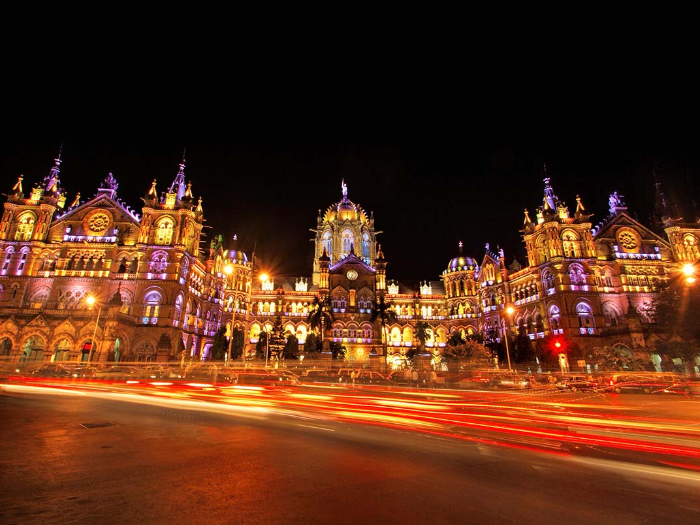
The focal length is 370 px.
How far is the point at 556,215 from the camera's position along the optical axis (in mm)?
60697

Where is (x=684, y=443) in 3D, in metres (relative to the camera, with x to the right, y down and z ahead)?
(7.98, 4.33, 9.01)

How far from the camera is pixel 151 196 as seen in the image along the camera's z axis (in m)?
53.6

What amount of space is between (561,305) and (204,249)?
194 ft

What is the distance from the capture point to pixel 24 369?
2927cm

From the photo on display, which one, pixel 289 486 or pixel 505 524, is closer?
pixel 505 524

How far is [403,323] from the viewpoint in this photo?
72916 mm

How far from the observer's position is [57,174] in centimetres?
5745

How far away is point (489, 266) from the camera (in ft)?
235

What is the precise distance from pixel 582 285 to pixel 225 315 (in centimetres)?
5849

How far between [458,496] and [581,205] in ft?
225

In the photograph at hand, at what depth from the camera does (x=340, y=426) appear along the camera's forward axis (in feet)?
38.8

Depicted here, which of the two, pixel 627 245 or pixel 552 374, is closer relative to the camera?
pixel 552 374

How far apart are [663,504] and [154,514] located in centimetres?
702

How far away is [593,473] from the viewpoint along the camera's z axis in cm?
701

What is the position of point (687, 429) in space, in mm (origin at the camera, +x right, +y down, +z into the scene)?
(9188, 4548, 10272)

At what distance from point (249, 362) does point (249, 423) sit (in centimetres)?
3093

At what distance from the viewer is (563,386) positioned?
27.1 m

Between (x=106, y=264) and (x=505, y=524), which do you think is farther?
(x=106, y=264)

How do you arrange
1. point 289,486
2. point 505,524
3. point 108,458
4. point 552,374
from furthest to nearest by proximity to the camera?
point 552,374 → point 108,458 → point 289,486 → point 505,524

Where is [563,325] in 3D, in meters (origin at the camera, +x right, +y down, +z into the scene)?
(30.65, 9.08, 53.63)

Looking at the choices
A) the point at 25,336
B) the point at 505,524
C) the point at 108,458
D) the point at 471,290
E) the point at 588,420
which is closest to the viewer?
the point at 505,524

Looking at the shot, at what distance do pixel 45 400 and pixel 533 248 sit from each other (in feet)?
214
